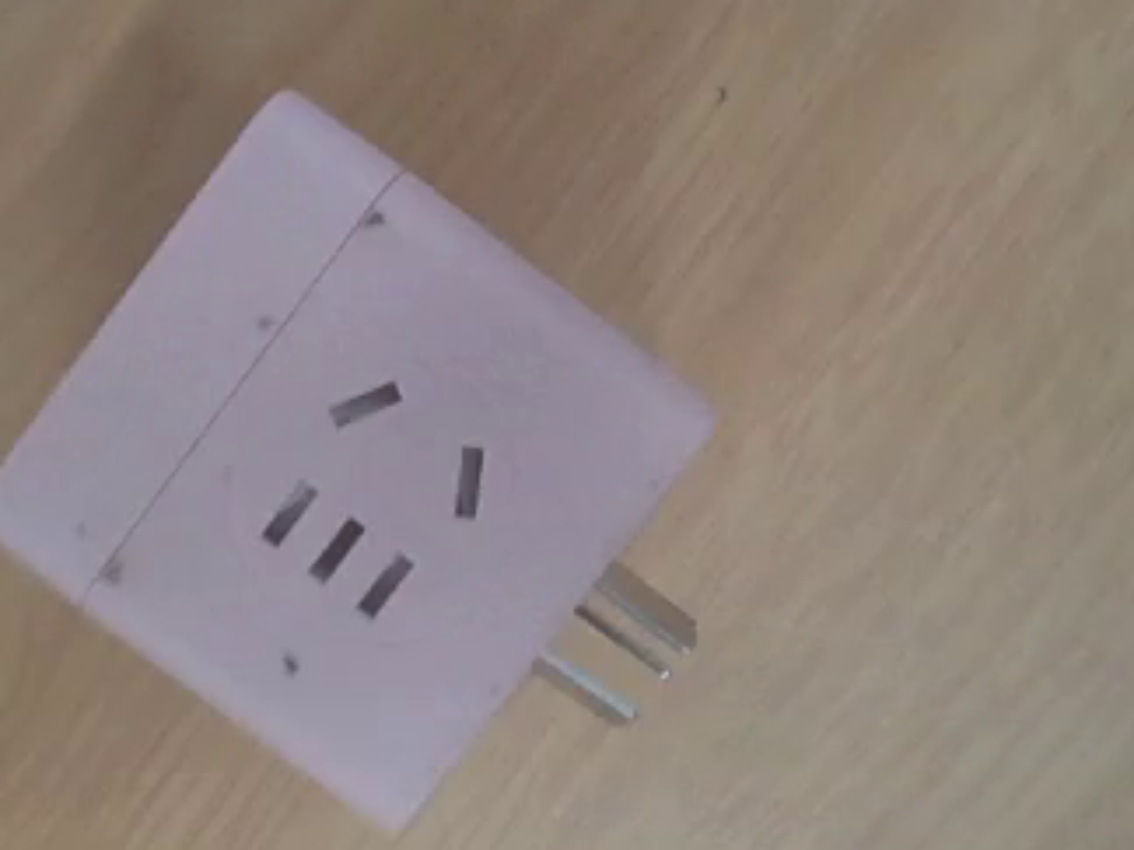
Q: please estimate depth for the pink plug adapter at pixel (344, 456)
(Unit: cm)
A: 14.6 cm
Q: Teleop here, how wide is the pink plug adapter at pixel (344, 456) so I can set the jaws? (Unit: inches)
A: 2.3 in
